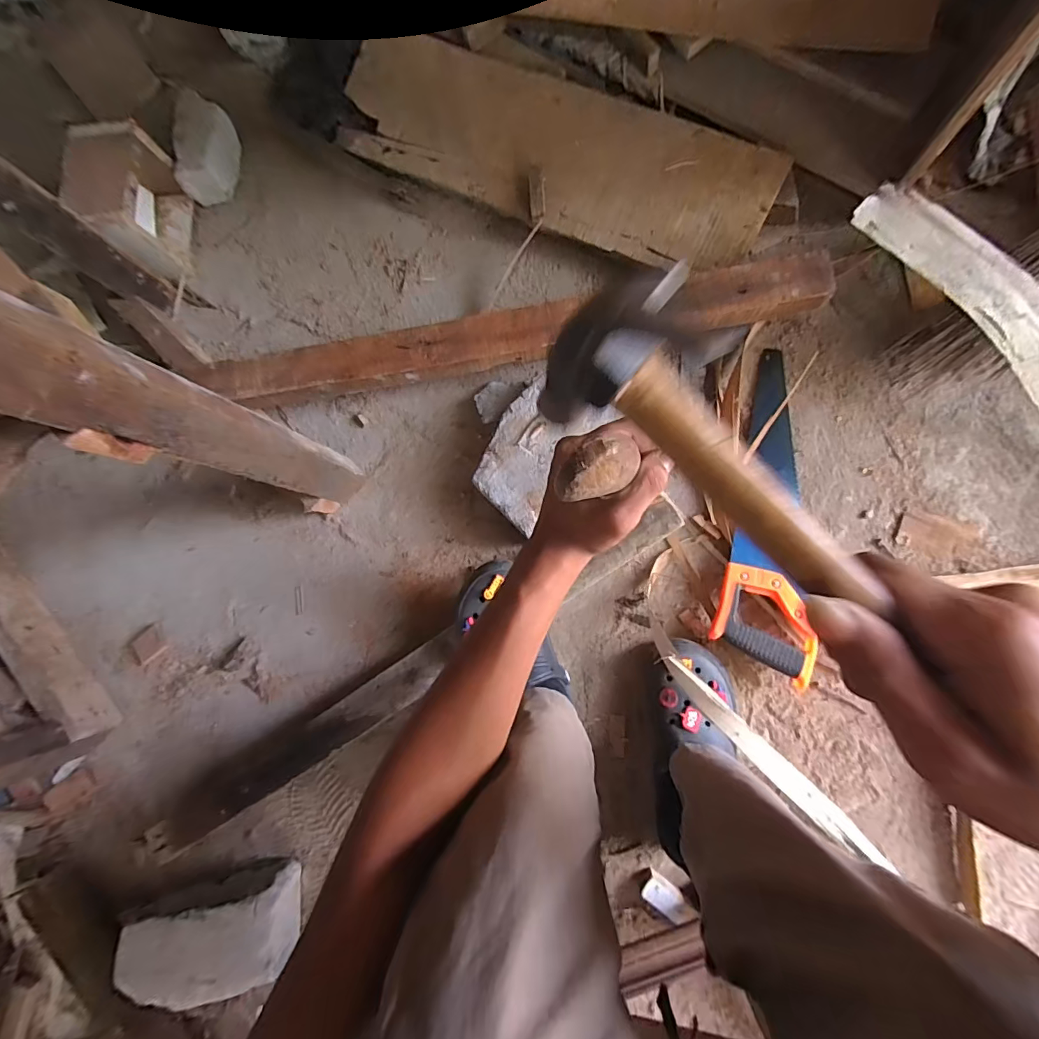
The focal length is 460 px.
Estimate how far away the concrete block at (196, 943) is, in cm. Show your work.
Opposite edges: (113, 981), (301, 910)
True size ≈ 25.9 cm
Apparent size = √((301 - 113)² + (981 - 910)²) = 201 px
Distance = focal length · true size / apparent size = 460 · 25.9 / 201 = 59.3 cm
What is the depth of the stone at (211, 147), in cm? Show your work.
Opposite edges: (204, 98), (204, 207)
True size ≈ 17.4 cm
Apparent size = 207 - 98 = 109 px
Distance = focal length · true size / apparent size = 460 · 17.4 / 109 = 73.4 cm
